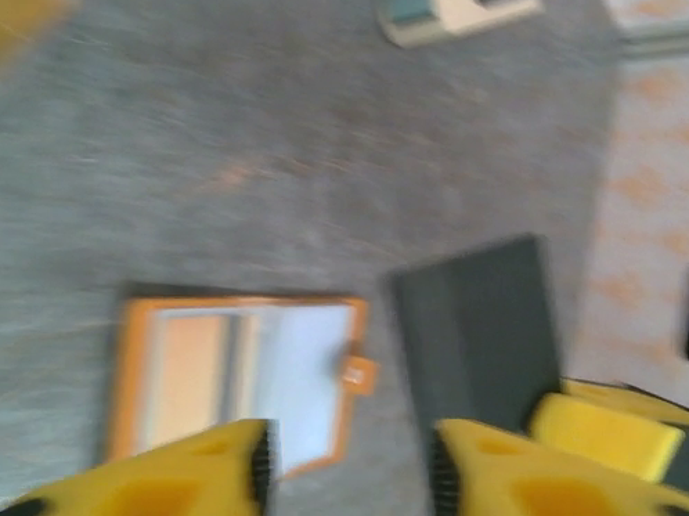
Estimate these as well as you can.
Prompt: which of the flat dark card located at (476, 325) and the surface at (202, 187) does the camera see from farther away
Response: the surface at (202, 187)

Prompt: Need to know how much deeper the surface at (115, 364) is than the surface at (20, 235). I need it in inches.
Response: about 1.4 inches

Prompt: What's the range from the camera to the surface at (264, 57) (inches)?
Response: about 10.6 inches

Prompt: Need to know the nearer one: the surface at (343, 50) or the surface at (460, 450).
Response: the surface at (460, 450)

